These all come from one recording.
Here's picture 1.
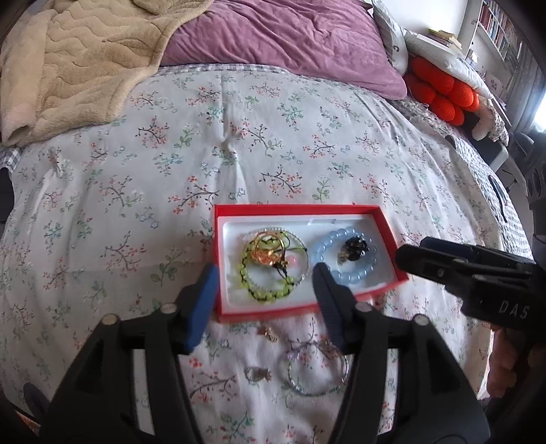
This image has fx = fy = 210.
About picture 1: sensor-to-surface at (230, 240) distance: 7 inches
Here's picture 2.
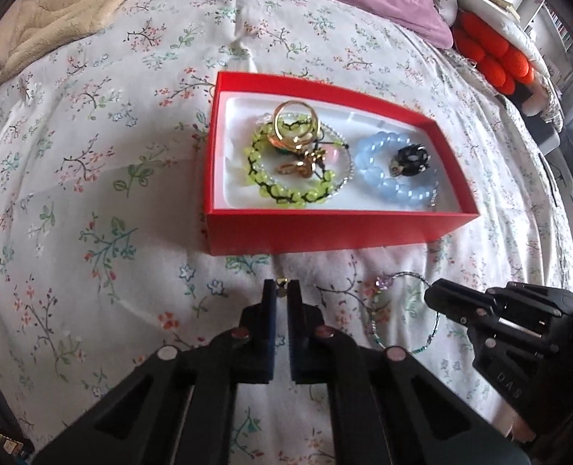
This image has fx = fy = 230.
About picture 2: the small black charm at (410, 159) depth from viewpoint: 6 inches
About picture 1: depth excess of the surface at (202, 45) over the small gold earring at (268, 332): 8 inches
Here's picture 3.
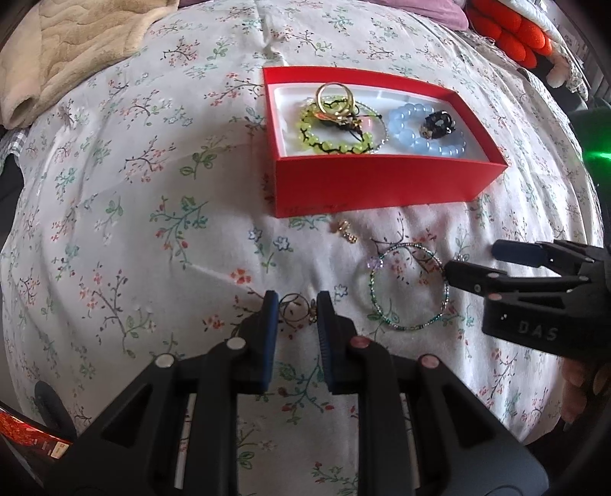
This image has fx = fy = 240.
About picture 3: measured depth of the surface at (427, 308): 5 inches
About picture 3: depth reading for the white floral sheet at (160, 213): 6 inches
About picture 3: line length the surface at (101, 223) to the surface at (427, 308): 10 inches
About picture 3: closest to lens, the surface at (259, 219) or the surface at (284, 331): the surface at (284, 331)
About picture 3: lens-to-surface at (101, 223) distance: 6 inches
